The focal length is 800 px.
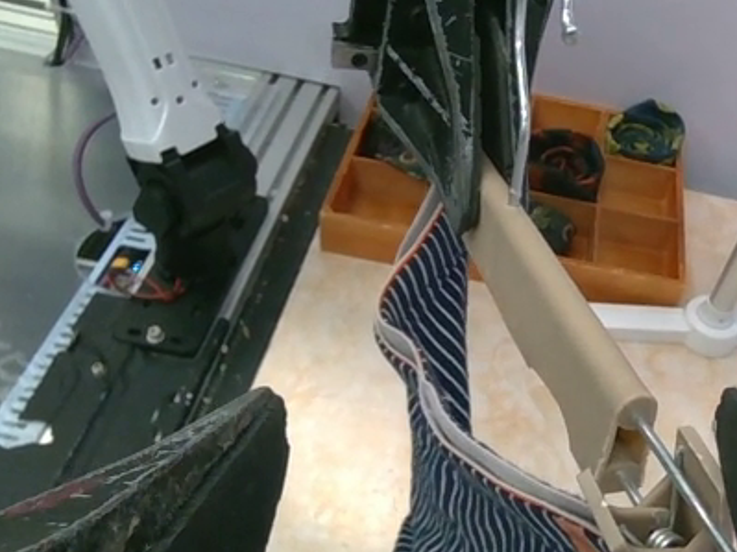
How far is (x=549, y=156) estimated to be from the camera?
2.679 ft

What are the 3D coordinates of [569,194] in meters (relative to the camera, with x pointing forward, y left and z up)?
(0.784, -0.202, 0.082)

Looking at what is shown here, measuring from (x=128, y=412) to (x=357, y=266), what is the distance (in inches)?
9.39

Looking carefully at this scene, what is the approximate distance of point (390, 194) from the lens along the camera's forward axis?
0.806 m

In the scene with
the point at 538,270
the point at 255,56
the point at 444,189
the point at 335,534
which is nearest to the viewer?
the point at 538,270

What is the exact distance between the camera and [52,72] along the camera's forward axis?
37.37 inches

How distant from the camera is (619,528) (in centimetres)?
15.5

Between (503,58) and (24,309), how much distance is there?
0.572 metres

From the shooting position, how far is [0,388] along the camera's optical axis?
0.673 meters

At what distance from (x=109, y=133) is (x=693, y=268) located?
0.616m

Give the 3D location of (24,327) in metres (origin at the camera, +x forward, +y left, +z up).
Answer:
(0.712, 0.272, -0.043)

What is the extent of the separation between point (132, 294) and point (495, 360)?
31.7 cm

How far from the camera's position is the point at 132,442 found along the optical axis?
2.106 feet

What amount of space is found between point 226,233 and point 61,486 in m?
0.241

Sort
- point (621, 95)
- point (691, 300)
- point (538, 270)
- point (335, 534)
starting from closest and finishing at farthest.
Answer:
1. point (538, 270)
2. point (335, 534)
3. point (691, 300)
4. point (621, 95)

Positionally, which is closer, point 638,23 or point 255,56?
point 638,23

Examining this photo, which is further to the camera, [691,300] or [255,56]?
[255,56]

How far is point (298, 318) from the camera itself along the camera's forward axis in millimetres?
734

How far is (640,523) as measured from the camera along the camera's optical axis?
0.511 ft

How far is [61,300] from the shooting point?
734 millimetres

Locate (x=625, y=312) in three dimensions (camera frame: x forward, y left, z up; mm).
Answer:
(720, -240, -34)

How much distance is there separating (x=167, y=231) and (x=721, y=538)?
1.959 ft
